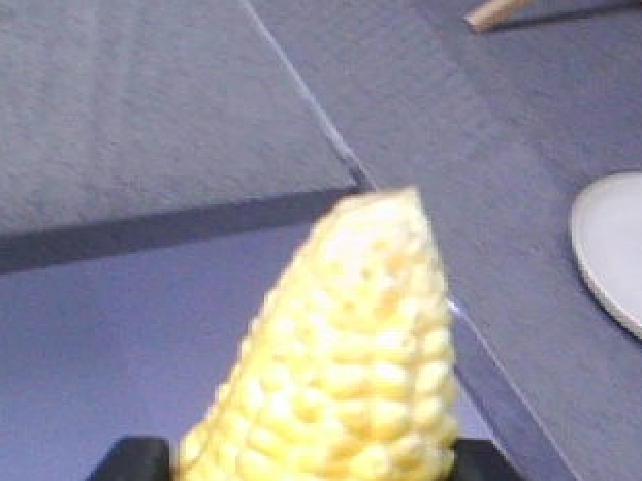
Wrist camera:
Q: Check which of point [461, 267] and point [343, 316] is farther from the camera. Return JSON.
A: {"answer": "point [461, 267]"}
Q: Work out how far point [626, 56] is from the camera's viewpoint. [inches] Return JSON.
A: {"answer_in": 41.2}
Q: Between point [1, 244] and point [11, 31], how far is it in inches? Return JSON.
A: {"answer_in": 9.2}
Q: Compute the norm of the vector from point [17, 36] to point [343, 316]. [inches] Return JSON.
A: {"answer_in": 31.1}
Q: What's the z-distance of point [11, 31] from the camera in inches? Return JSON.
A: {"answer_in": 32.9}
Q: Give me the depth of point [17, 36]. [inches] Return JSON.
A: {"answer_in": 32.9}
